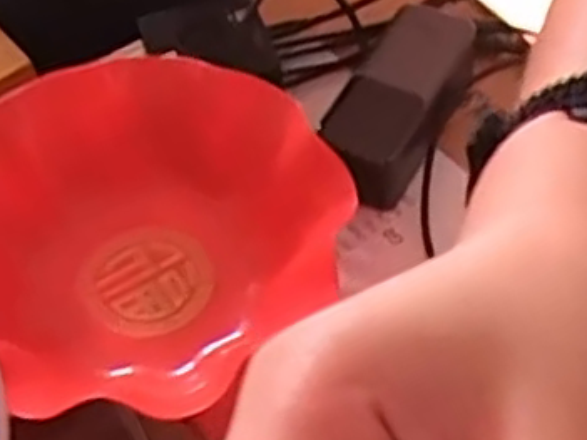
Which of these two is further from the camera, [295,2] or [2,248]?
[295,2]

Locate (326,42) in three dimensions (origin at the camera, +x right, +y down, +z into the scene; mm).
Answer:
(23, -123, 706)

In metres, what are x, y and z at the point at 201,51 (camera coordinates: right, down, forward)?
(-0.056, -0.104, 0.632)

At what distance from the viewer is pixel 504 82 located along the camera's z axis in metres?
0.688

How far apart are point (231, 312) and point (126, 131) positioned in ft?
0.413

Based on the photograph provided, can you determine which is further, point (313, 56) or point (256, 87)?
point (313, 56)

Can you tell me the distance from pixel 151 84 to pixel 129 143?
0.122 ft

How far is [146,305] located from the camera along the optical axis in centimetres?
59.2

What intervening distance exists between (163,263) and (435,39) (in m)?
0.225

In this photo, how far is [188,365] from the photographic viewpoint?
55.6cm

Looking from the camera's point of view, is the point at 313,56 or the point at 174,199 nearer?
the point at 174,199

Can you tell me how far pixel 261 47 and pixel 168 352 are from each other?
0.209 meters

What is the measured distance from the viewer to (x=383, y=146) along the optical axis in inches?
23.75

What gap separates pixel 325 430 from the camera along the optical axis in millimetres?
150

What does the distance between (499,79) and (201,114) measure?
211 millimetres

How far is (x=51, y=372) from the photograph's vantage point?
0.536m

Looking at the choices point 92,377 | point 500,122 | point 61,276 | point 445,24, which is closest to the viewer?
point 500,122

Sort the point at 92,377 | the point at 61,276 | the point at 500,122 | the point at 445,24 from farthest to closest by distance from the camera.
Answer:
the point at 445,24
the point at 61,276
the point at 92,377
the point at 500,122

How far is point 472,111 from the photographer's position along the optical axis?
0.666 metres

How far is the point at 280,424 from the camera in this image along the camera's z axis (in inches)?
5.93

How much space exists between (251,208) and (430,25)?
0.176 metres

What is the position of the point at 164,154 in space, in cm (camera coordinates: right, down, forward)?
(-7.6, -3.9, 61.3)

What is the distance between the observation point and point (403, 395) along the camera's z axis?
0.157 metres
